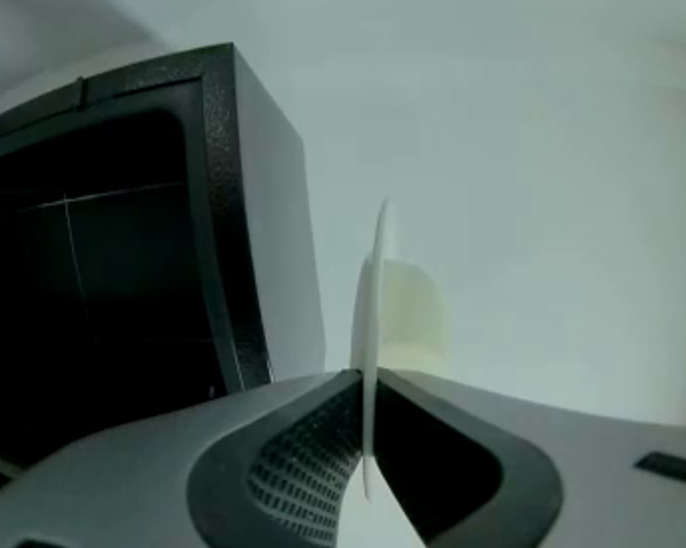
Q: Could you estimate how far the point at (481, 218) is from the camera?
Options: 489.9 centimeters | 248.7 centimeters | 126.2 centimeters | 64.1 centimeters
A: 64.1 centimeters
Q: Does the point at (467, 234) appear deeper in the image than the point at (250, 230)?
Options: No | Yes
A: Yes
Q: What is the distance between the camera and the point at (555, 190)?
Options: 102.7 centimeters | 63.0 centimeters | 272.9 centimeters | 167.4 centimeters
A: 63.0 centimeters
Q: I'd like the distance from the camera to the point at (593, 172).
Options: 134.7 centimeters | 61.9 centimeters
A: 61.9 centimeters
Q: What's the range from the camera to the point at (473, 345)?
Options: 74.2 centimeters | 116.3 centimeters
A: 74.2 centimeters
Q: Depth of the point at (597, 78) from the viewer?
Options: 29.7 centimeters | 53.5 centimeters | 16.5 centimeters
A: 53.5 centimeters
